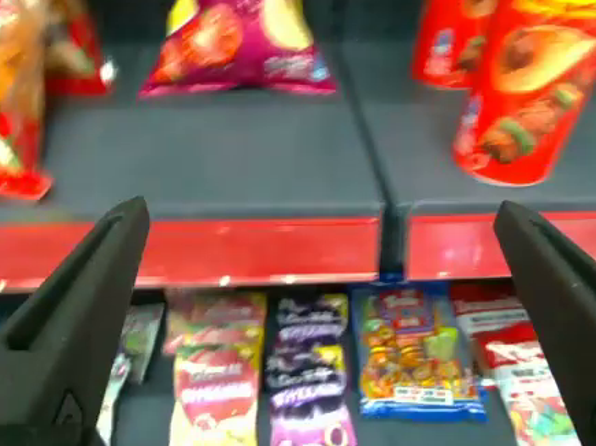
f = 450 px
Prompt: the depth at point (176, 337)?
[A] 106.9 centimetres
[B] 24.7 centimetres
[C] 65.6 centimetres
[D] 40.2 centimetres
Response: [C] 65.6 centimetres

Prompt: depth from camera for point (328, 114)
[A] 36.6 centimetres
[B] 60.6 centimetres
Response: [A] 36.6 centimetres

Prompt: How far off is point (28, 73) from whoever took this picture?
[A] 30.8 centimetres
[B] 9.0 centimetres
[C] 16.7 centimetres
Response: [A] 30.8 centimetres

Prompt: What depth does the camera see point (421, 287) at?
[A] 71.2 centimetres
[B] 49.1 centimetres
Response: [A] 71.2 centimetres

Prompt: What's the z-distance of point (496, 158) from the camera?
[A] 28.4 centimetres
[B] 54.6 centimetres
[C] 105.1 centimetres
[D] 14.8 centimetres
Response: [A] 28.4 centimetres

Prompt: Next: point (26, 142) or point (458, 18), which is closer to the camera?
[A] point (458, 18)
[B] point (26, 142)
Response: [B] point (26, 142)

